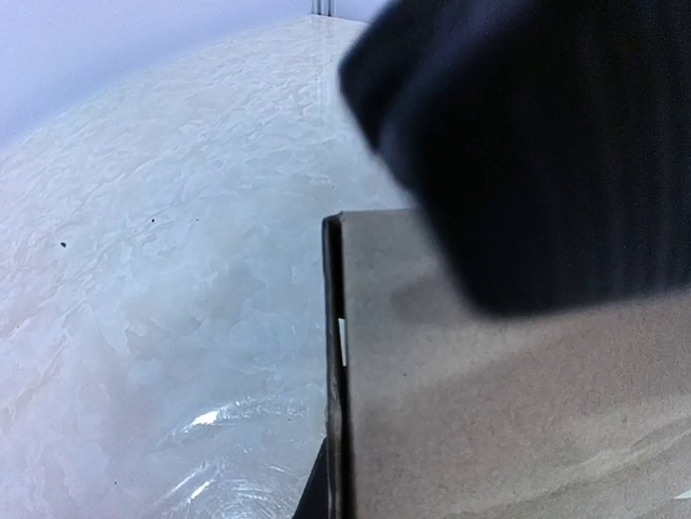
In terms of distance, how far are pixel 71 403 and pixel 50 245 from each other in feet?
0.397

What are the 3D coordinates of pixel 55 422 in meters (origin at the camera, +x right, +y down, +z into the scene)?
(-0.132, 0.073, 0.126)

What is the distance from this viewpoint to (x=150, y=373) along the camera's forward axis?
0.148 meters

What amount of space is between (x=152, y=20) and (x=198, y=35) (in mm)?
84

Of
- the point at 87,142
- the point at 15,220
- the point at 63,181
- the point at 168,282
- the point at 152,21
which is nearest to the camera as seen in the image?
the point at 168,282

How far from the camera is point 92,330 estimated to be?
16.1 cm

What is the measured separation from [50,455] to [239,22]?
24.42 inches

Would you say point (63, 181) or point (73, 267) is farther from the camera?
point (63, 181)

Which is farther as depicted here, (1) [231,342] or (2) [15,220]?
(2) [15,220]

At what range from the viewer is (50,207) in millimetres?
224

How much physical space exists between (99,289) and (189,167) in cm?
11.3

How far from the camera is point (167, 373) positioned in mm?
149

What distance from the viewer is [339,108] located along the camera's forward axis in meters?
0.311

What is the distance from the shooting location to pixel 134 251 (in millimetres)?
197

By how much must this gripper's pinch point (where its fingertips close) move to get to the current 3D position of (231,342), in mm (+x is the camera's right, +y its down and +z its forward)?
(-52, -14, 68)

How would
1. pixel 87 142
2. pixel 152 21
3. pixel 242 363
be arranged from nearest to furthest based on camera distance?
pixel 242 363 < pixel 87 142 < pixel 152 21

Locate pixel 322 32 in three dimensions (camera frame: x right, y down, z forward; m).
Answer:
(-0.036, -0.332, 0.490)

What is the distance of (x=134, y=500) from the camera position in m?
0.111

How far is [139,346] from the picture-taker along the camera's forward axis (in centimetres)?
15.7

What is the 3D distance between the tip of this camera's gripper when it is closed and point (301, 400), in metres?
0.055

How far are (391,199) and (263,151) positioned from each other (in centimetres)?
10.2

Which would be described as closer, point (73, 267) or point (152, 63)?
point (73, 267)

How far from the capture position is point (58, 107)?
1.156 feet

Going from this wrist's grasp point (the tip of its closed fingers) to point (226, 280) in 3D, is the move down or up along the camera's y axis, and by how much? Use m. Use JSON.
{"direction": "up", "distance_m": 0.041}

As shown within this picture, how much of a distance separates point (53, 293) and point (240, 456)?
14.7 centimetres

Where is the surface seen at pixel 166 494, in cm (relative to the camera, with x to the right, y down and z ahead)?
(-6.8, 8.9, 11.5)
